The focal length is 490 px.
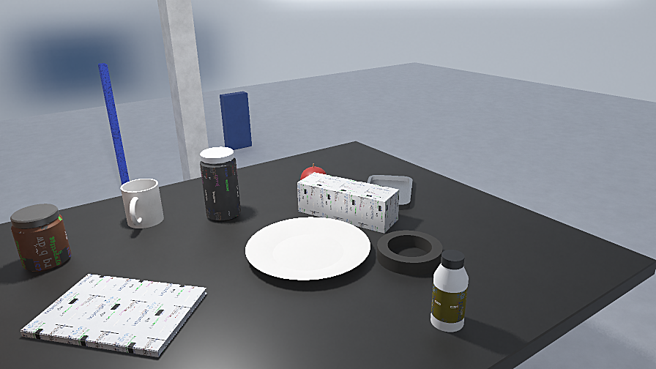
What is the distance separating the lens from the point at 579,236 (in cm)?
91.0

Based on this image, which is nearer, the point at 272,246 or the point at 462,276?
the point at 462,276

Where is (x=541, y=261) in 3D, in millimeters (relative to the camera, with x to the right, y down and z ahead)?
(365, 131, 836)

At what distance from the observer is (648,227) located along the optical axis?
7.275 ft

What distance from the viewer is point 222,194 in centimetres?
96.9

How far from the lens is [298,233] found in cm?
93.2

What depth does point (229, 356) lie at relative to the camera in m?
0.64

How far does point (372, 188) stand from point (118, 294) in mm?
492

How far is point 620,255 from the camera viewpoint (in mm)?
848

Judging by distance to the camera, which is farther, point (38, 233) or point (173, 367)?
point (38, 233)

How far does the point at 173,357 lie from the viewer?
638mm

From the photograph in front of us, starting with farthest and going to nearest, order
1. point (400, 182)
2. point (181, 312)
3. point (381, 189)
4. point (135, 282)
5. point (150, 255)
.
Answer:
1. point (400, 182)
2. point (381, 189)
3. point (150, 255)
4. point (135, 282)
5. point (181, 312)

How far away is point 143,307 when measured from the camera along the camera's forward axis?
2.369 ft

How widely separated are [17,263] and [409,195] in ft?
2.51

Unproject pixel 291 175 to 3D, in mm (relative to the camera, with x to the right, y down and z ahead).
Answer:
(-91, -23, 1229)

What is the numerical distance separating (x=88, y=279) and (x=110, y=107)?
68.34 inches

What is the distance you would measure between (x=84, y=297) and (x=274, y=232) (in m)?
0.34
